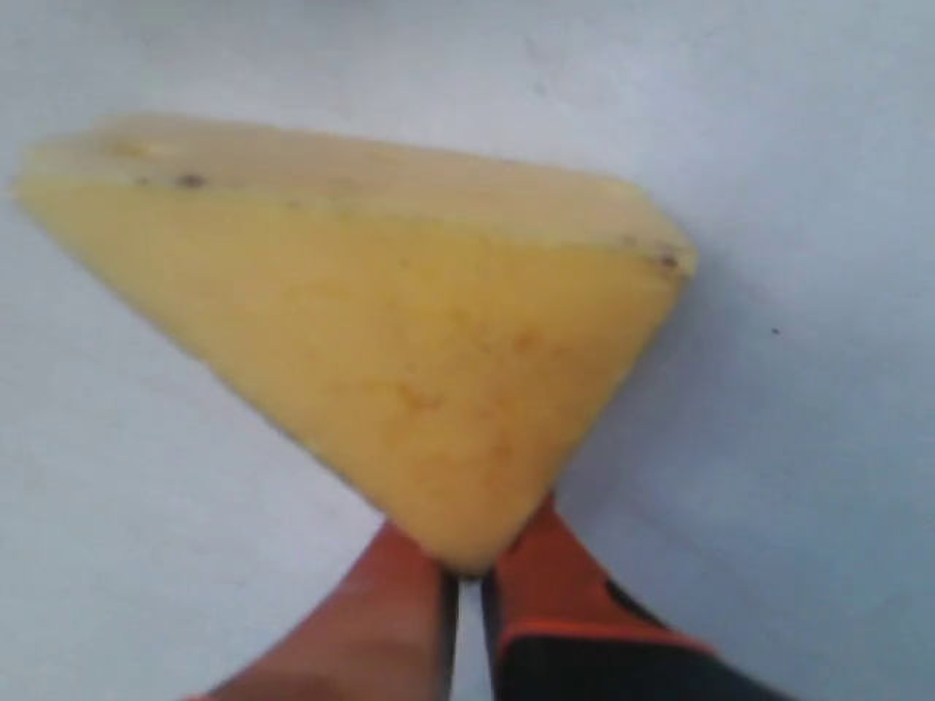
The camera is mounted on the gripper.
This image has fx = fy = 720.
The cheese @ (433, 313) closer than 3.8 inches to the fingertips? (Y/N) Y
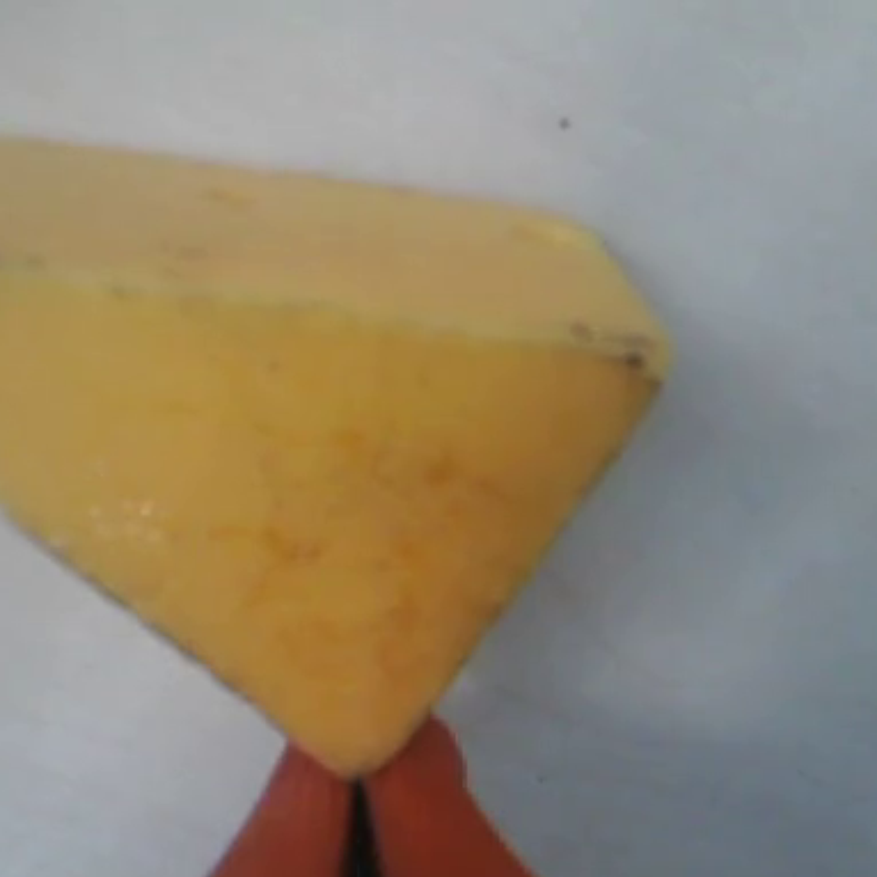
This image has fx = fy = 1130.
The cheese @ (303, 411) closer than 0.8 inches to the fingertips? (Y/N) N
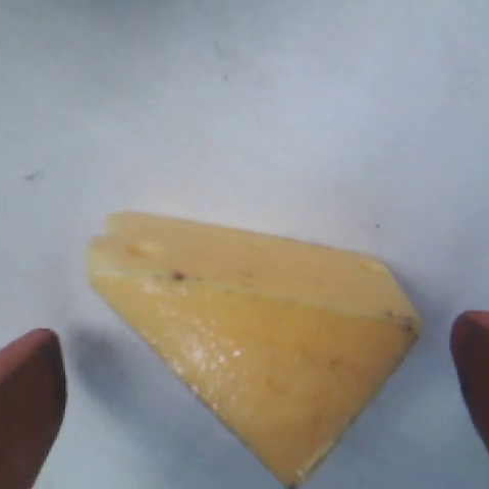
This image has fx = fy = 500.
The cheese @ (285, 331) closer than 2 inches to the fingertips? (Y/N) Y
